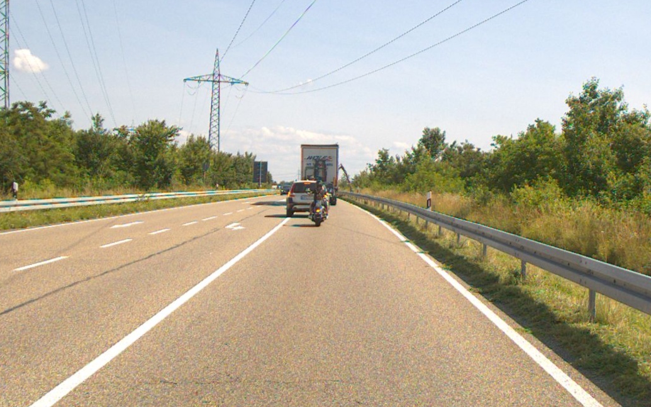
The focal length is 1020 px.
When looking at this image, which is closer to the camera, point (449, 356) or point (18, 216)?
point (449, 356)

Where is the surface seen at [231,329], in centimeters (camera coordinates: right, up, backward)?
(-95, -121, -1033)

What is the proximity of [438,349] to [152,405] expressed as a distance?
10.2 ft

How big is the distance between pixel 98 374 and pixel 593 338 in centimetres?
450

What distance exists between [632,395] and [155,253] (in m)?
14.2

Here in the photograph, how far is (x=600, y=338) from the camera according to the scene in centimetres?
934

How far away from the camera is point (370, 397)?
7098 mm

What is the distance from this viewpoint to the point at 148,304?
40.2 ft

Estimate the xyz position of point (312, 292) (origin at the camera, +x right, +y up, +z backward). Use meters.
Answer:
(-0.18, -1.14, -13.66)

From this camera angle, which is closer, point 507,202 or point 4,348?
point 4,348

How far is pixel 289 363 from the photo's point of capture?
27.8 ft

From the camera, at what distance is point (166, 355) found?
28.8 ft

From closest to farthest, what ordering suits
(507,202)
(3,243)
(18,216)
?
(3,243), (18,216), (507,202)

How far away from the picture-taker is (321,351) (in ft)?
29.7

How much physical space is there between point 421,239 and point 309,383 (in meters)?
18.6

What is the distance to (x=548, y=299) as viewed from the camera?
12.0 meters

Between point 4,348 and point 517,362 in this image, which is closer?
point 517,362

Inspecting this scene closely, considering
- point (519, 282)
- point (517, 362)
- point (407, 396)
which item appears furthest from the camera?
point (519, 282)

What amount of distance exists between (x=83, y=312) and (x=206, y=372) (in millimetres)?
3863

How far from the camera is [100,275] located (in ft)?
52.0

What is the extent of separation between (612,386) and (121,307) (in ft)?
20.9

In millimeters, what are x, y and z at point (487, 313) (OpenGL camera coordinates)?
(1859, -1206, -11626)

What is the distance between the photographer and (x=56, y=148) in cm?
5899
